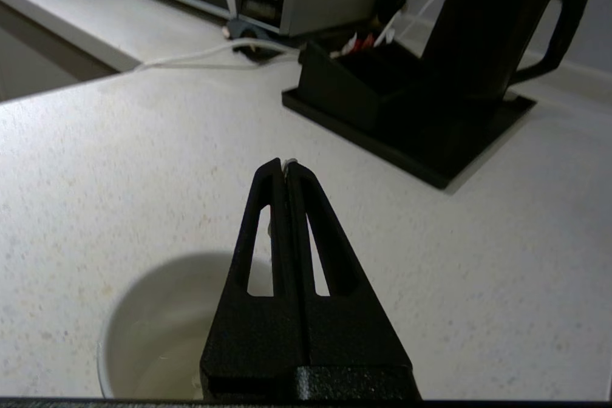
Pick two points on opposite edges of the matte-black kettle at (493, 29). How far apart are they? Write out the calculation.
Real span ≈ 18.0 cm
Endpoints: (440, 13), (565, 52)
Apparent span = sqrt((565 - 440)^2 + (52 - 13)^2) = 131 px
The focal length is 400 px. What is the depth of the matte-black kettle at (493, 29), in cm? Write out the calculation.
Distance from the camera = focal length * real span / apparent span = 400 * 18.0 / 131 = 55.0 cm
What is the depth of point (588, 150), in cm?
55.5
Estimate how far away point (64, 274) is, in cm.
28.6
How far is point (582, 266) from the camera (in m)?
0.368
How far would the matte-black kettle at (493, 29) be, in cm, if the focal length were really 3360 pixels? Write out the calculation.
Distance from the camera = focal length * real span / apparent span = 3360 * 18.0 / 131 = 461.7 cm
